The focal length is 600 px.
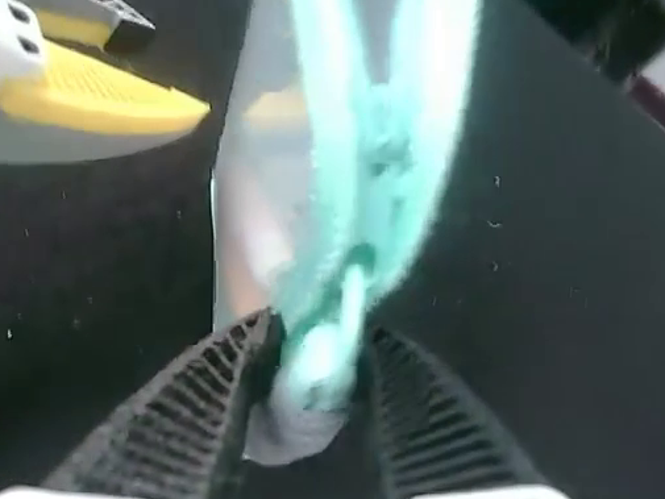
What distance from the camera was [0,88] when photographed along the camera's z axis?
12.6cm

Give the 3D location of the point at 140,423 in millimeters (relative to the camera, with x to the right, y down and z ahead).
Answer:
(-28, 26, 90)

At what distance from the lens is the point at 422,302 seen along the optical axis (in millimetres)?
317

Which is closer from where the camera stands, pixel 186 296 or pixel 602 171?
pixel 186 296

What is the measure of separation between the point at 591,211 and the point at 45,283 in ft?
1.05

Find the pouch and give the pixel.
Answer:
[358, 69]

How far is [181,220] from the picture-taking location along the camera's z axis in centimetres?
28.9

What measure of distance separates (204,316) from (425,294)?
118 millimetres

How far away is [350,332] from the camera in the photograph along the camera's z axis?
0.375 ft

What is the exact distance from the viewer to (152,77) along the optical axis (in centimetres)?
31.6

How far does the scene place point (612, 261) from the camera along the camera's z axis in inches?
14.68

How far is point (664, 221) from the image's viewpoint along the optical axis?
0.40m

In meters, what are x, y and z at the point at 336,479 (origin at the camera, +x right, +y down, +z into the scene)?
(0.002, 0.101, 0.266)

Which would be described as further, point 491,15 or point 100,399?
point 491,15

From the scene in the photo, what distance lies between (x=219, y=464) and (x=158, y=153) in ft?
0.78

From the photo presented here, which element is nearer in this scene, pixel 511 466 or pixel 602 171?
pixel 511 466

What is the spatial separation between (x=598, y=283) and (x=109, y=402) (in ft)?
0.92

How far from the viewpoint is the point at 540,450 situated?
0.30 m
